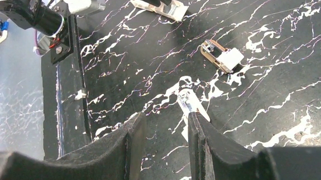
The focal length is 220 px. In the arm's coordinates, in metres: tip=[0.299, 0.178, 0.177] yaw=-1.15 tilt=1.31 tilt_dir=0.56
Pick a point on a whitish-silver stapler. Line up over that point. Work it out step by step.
Whitish-silver stapler: at (190, 102)
Where the gripper would land: (227, 146)
Offset right in the picture ≈ -0.044 m
Offset up in the picture ≈ 0.063 m
Picture right, in the arm's axes = (cos(yaw), sin(yaw)) = (cos(-1.15), sin(-1.15)) = (0.408, -0.913)
Picture up, in the arm's axes = (-sin(yaw), cos(yaw)) = (0.913, 0.408)
Move = offset right * picture right + offset up * picture up = -0.044 * (0.408, -0.913) + 0.063 * (0.913, 0.408) = (0.040, 0.066) m
Target = tip + move = (0.299, 0.178) + (0.040, 0.066) = (0.339, 0.244) m
Length of the move = sqrt(0.040^2 + 0.066^2) = 0.077 m
Lined up before moving (within 0.02 m)? 0.077 >= 0.02, so no
